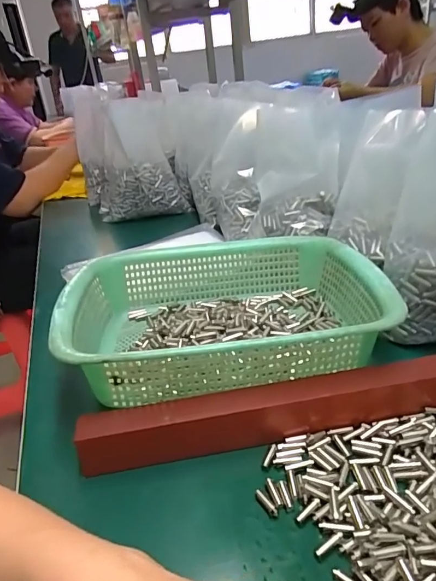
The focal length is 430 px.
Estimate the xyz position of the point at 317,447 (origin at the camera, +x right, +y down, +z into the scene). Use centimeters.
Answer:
(7.4, 11.7, 32.3)

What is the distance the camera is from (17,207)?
108.4 cm

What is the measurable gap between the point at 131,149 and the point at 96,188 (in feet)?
0.503

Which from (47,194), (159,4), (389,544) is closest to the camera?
(389,544)

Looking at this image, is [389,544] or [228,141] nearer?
[389,544]

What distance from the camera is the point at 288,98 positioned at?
66.4 centimetres

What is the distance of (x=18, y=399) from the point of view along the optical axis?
1.316 metres

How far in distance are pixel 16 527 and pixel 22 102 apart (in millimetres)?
2389

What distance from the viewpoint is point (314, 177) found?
0.542 metres

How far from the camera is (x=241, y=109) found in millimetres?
726

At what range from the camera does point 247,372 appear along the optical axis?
0.354 m

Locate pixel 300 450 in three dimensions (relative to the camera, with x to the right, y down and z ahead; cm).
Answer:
(6.1, 11.9, 32.3)

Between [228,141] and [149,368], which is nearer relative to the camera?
[149,368]

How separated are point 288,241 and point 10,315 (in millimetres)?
1029

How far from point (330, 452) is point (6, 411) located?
1.241 metres

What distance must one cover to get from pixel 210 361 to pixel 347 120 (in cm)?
43.3

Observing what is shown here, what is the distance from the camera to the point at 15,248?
1107 millimetres

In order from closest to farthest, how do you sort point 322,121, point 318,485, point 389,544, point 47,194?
1. point 389,544
2. point 318,485
3. point 322,121
4. point 47,194

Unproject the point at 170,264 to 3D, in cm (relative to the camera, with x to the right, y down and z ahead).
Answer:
(-5.6, -3.1, 51.7)

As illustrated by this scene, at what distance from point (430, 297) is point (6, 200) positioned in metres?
1.018

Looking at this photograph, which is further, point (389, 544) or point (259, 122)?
point (259, 122)

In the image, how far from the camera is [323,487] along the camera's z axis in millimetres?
289

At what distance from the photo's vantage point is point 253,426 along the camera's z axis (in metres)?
0.332
